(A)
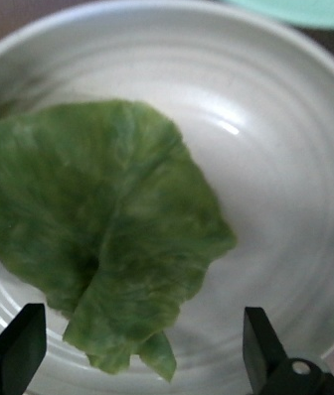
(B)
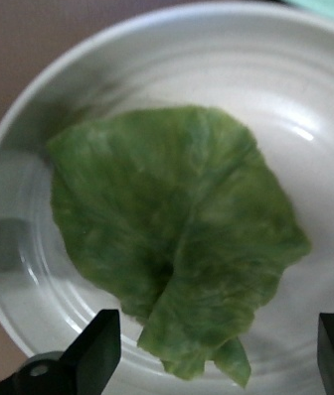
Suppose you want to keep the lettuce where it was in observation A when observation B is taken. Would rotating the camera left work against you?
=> yes
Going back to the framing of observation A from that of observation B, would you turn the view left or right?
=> right
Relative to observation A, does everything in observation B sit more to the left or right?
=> right
